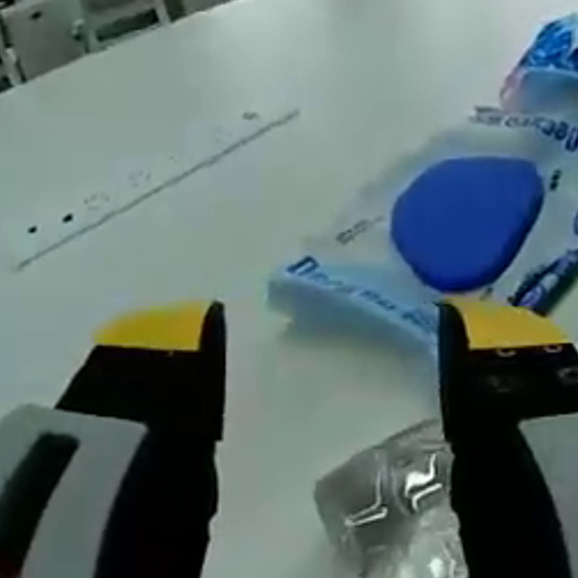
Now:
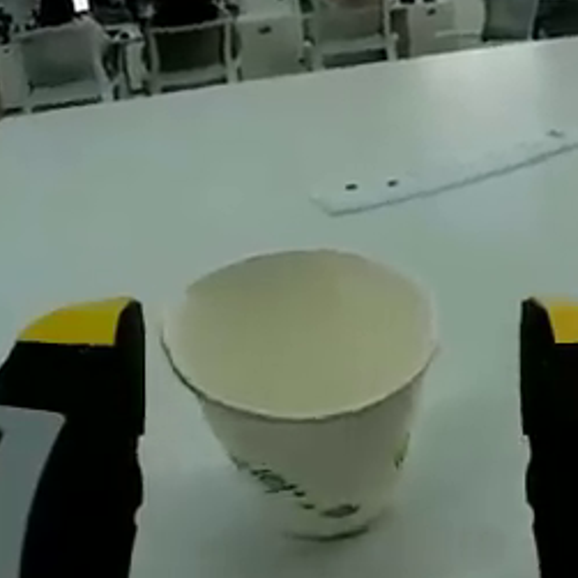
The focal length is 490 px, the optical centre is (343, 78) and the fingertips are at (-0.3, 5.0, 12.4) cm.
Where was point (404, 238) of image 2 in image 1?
[67, 285]
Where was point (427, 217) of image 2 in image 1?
[93, 253]
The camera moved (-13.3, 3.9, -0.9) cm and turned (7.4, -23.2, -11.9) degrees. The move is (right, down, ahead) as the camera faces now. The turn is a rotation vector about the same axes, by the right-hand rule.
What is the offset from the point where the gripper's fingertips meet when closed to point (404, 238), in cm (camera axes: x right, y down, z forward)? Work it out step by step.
In image 1: (67, 285)
Lens distortion: too large to triangulate
Depth by eye ≈ 31.2 cm
Right of the camera ≈ 4.1 cm
Down from the camera ≈ 10.6 cm
Offset = (right, down, depth) - fingertips = (4.1, 10.6, 31.2) - (-0.3, 5.0, 12.4) = (4.4, 5.6, 18.8) cm
Would closing now pinch that exact spot? no
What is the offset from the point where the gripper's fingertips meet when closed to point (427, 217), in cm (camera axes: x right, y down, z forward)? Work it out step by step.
In image 1: (93, 253)
Lens distortion: too large to triangulate
Depth by eye ≈ 33.9 cm
Right of the camera ≈ 6.1 cm
Down from the camera ≈ 10.0 cm
Offset = (right, down, depth) - fingertips = (6.1, 10.0, 33.9) - (-0.3, 5.0, 12.4) = (6.4, 5.0, 21.5) cm
Would closing now pinch that exact spot? no
